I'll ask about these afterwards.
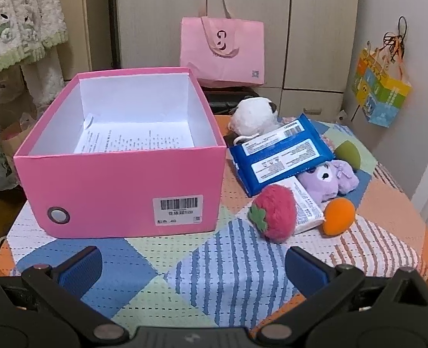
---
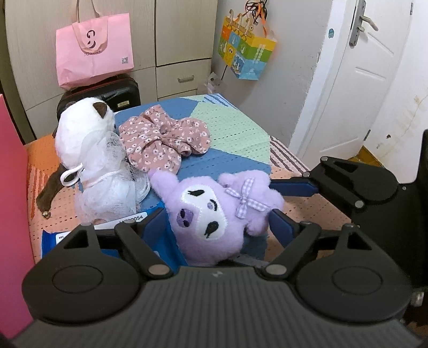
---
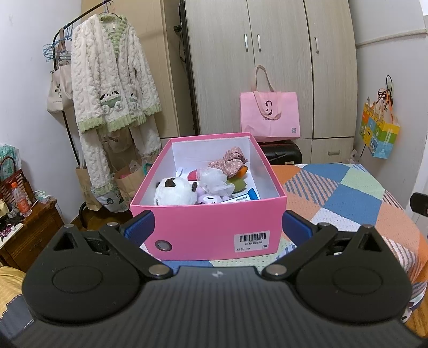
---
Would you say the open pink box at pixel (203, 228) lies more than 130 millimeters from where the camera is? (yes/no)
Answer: yes
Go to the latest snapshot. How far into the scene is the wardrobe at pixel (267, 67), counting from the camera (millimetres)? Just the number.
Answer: 999
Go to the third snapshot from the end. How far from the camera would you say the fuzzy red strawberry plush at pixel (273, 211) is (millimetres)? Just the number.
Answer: 292
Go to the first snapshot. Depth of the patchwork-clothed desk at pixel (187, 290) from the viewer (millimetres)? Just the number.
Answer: 257
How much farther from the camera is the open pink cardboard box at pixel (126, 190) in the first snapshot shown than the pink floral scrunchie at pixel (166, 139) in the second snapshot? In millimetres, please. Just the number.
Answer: 66
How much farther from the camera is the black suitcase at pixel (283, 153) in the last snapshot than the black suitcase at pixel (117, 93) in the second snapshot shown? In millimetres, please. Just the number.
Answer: 325
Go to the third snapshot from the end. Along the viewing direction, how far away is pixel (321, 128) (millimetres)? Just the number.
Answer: 573
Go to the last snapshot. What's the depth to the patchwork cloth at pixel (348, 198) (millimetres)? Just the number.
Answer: 370
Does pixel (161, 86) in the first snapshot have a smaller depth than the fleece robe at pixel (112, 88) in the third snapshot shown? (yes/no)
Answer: yes
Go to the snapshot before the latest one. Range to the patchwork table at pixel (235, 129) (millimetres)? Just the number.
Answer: 288
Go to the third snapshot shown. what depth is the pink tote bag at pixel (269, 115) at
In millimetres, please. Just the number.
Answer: 1002
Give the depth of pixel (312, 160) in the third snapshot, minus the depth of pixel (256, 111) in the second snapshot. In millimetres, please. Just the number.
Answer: 314
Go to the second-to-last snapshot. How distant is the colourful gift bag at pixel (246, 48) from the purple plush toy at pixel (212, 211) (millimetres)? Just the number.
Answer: 698
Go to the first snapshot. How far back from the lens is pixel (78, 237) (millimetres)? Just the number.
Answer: 286
